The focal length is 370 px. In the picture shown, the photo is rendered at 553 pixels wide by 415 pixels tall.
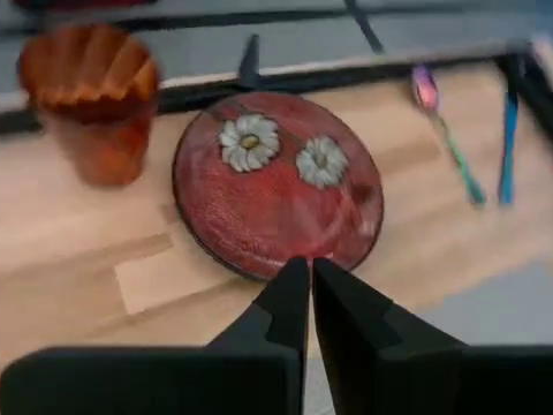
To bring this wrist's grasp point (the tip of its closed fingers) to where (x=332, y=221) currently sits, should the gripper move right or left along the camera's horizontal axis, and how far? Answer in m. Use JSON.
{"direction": "right", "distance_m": 0.047}

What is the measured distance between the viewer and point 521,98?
0.59m

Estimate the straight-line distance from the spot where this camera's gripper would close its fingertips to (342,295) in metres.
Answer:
0.03

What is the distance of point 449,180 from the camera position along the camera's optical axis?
0.47m

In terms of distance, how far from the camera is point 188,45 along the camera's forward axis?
1.460ft

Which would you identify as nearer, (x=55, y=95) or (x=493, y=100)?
(x=55, y=95)

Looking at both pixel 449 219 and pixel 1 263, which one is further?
pixel 449 219

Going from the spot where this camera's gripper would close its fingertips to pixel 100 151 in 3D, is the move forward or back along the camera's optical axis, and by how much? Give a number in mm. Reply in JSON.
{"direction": "forward", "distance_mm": 186}

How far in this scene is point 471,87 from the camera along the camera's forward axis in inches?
22.23

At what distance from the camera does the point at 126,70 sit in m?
0.29

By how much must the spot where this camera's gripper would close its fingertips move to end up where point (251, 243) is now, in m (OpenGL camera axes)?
(-0.034, -0.014, -0.240)

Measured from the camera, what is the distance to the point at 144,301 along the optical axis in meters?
0.31

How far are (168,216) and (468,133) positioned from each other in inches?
16.59

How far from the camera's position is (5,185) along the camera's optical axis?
12.58 inches

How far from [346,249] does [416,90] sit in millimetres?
272

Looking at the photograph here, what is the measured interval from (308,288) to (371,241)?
0.32 metres

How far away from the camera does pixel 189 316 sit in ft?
1.04

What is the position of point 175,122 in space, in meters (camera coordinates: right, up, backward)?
(-0.105, 0.089, -0.392)

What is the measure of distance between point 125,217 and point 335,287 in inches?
11.62

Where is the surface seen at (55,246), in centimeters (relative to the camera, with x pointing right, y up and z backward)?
(-18.4, -3.2, -31.1)

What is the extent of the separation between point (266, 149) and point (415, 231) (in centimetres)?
19.2

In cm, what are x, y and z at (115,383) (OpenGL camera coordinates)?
(-1.5, -1.7, -3.5)

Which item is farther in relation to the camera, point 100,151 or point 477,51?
point 477,51

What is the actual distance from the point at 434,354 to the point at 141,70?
302 mm

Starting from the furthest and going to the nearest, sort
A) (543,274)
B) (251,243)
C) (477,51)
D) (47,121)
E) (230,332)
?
(477,51) → (543,274) → (251,243) → (47,121) → (230,332)

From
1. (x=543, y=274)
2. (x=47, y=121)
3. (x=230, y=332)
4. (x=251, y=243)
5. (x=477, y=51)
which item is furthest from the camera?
(x=477, y=51)

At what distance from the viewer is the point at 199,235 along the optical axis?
33.0 centimetres
